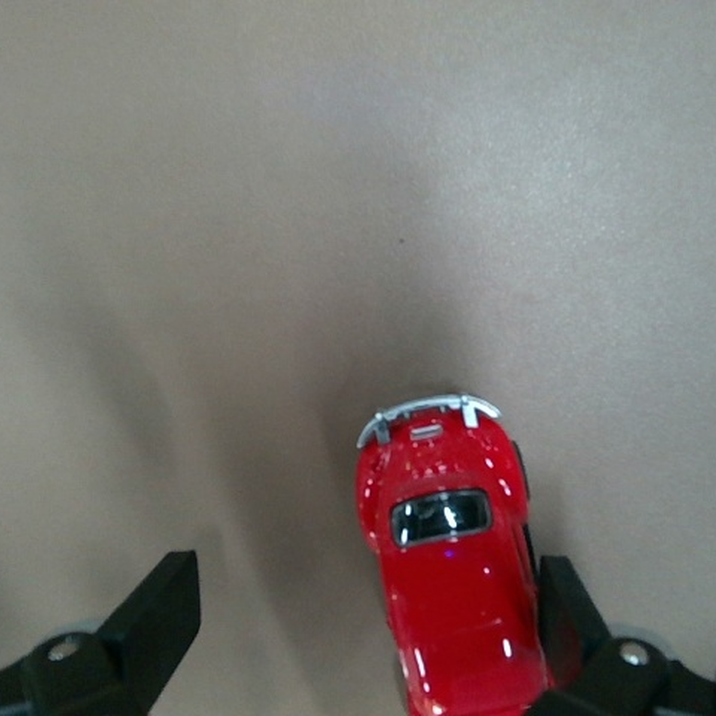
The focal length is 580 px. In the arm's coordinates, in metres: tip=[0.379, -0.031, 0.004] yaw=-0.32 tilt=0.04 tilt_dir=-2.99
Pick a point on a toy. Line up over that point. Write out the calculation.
Toy: pixel (452, 583)
Where the gripper would land: (375, 565)
Offset right in the image ≈ 0.021 m
Offset up in the image ≈ 0.010 m (measured in the arm's xy plane; from this camera angle, the point appears below the landing spot)
Image right, in the arm's axes = (cos(yaw), sin(yaw)) = (cos(-0.32), sin(-0.32)) = (0.949, -0.315)
Image up, in the arm's axes = (-sin(yaw), cos(yaw)) = (0.315, 0.949)
Move = offset right × image right + offset up × image up = 0.021 × (0.949, -0.315) + 0.010 × (0.315, 0.949) = (0.023, 0.003) m
Goal = tip + move = (0.379, -0.031) + (0.023, 0.003) = (0.402, -0.028) m
Length of the move = √(0.023² + 0.003²) = 0.023 m
Lined up already (within 0.02 m)? 0.023 ≥ 0.02, so no
